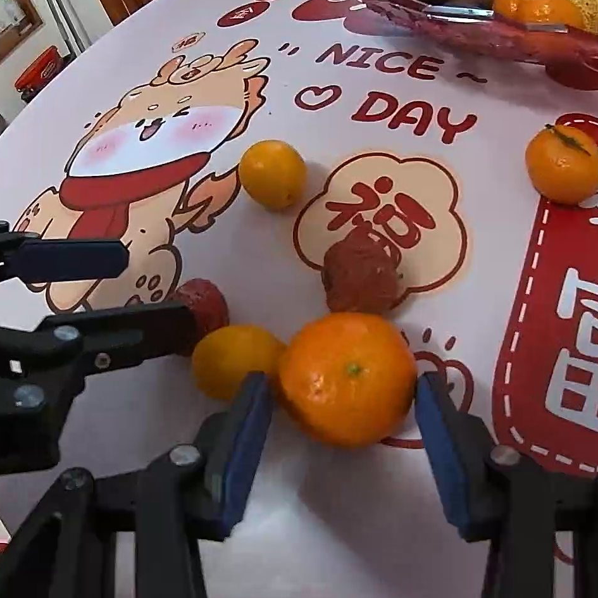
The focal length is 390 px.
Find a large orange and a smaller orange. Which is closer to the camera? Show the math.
Large orange: at (347, 371), depth ≈ 10.9 cm
Smaller orange: at (564, 162), depth ≈ 14.4 cm
Compare the depths: 10.9 < 14.4
Answer: large orange
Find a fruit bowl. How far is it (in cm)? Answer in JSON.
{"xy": [469, 28], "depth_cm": 15.6}
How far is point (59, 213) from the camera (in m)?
0.23
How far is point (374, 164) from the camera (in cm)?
19.4
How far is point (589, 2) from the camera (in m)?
0.15
